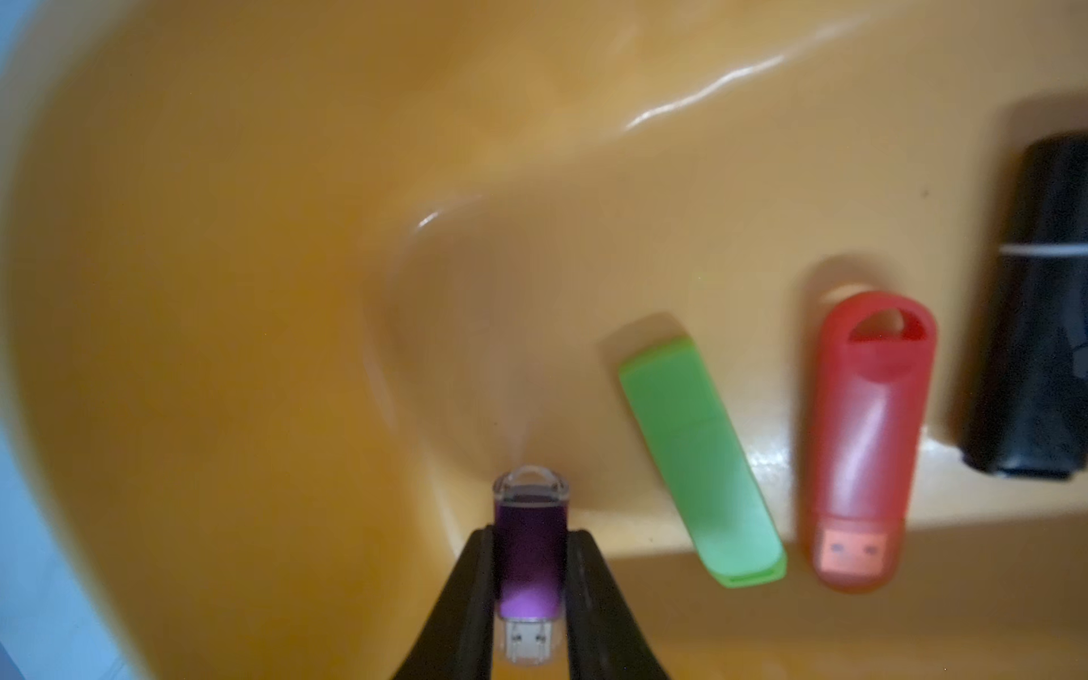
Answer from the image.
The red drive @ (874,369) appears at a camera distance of 2.9 in.
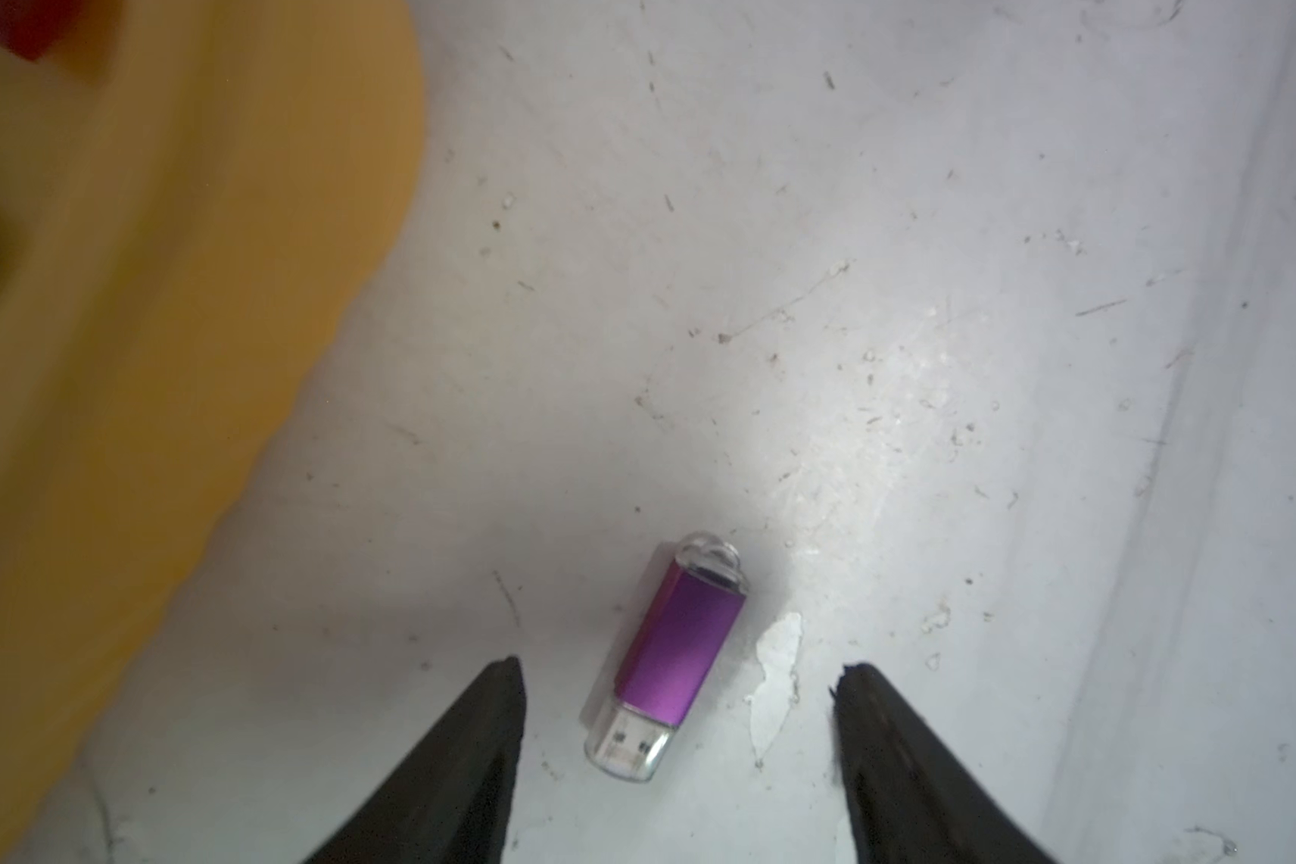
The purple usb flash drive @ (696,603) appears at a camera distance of 4.2 in.
